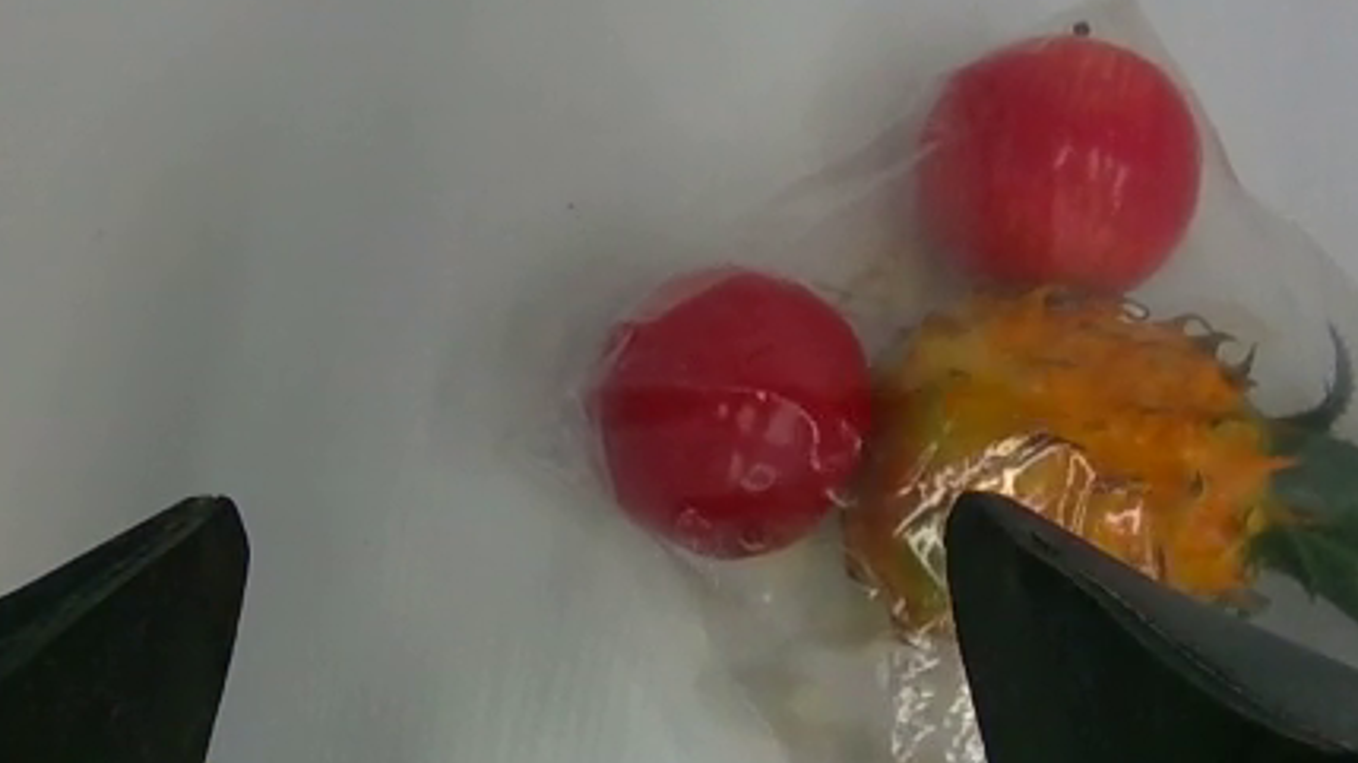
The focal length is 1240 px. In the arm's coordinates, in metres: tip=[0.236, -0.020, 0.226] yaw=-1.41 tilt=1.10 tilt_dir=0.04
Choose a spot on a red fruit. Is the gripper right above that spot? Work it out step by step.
Red fruit: pixel (735, 409)
Going straight down, the gripper lands at: (439, 597)
Error right in the image ≈ 0.063 m
Error up in the image ≈ 0.040 m
Image right, in the arm's axes = (cos(yaw), sin(yaw)) = (cos(-1.41), sin(-1.41)) = (0.160, -0.987)
Image up, in the arm's axes = (-sin(yaw), cos(yaw)) = (0.987, 0.160)
Move = error right · image right + error up · image up = 0.063 · (0.160, -0.987) + 0.040 · (0.987, 0.160) = (0.050, -0.056) m
New position = tip + move = (0.236, -0.020) + (0.050, -0.056) = (0.286, -0.076) m
Distance to move = √(0.050² + (-0.056)²) = 0.075 m
Lined up (within 0.02 m)? 0.075 ≥ 0.02, so no
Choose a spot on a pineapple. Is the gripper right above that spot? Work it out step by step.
Pineapple: pixel (1077, 438)
Going straight down, the gripper lands at: (439, 597)
Error right in the image ≈ 0.142 m
Error up in the image ≈ 0.034 m
Image right, in the arm's axes = (cos(yaw), sin(yaw)) = (cos(-1.41), sin(-1.41)) = (0.160, -0.987)
Image up, in the arm's axes = (-sin(yaw), cos(yaw)) = (0.987, 0.160)
Move = error right · image right + error up · image up = 0.142 · (0.160, -0.987) + 0.034 · (0.987, 0.160) = (0.056, -0.135) m
New position = tip + move = (0.236, -0.020) + (0.056, -0.135) = (0.292, -0.155) m
Distance to move = √(0.056² + (-0.135)²) = 0.146 m
Lined up (within 0.02 m)? 0.146 ≥ 0.02, so no
